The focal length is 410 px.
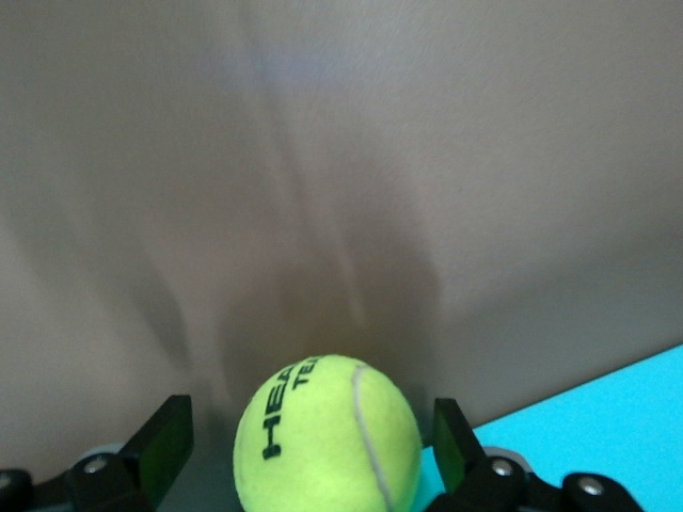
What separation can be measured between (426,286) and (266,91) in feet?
0.32

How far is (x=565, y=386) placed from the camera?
178 millimetres

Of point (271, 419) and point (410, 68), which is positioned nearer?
point (271, 419)

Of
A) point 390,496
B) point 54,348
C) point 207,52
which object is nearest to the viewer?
point 390,496

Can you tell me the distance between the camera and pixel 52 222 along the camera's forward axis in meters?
0.16

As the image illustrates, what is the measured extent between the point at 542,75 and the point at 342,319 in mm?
121

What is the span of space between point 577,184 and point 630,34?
0.182ft

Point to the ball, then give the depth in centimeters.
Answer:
[328,434], 12.3 centimeters

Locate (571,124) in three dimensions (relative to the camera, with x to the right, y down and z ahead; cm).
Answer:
(8.6, -5.1, 15.6)

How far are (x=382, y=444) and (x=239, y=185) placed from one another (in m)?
0.10

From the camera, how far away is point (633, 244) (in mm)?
165

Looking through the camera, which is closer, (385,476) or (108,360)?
(385,476)

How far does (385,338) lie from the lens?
17.2 cm

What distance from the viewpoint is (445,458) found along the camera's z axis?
5.12 inches

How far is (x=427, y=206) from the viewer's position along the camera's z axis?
16.1cm

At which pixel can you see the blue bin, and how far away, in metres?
(598, 427), 0.164 metres

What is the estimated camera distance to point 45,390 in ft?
0.56

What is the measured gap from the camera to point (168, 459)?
0.13 m

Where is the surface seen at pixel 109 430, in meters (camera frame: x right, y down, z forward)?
(-0.101, 0.075, 0.177)
